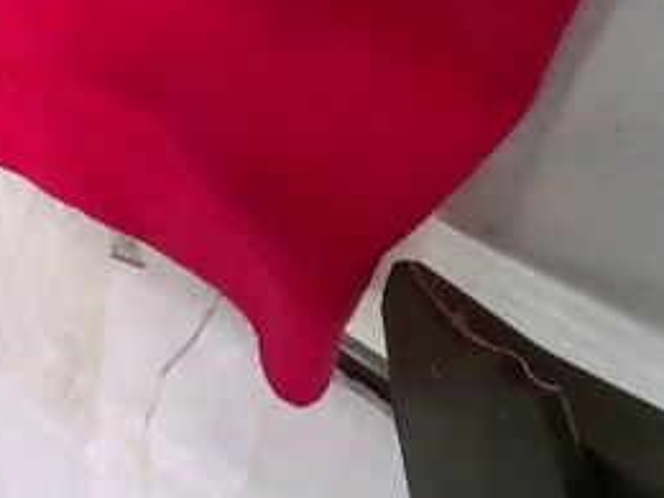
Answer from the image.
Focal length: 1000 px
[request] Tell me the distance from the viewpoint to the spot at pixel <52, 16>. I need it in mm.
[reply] The spot at pixel <52, 16> has a depth from the camera of 167 millimeters.
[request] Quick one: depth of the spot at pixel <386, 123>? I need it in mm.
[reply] From the lens, the spot at pixel <386, 123> is about 149 millimeters away.
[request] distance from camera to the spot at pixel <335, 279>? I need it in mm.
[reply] The spot at pixel <335, 279> is at a depth of 160 millimeters.
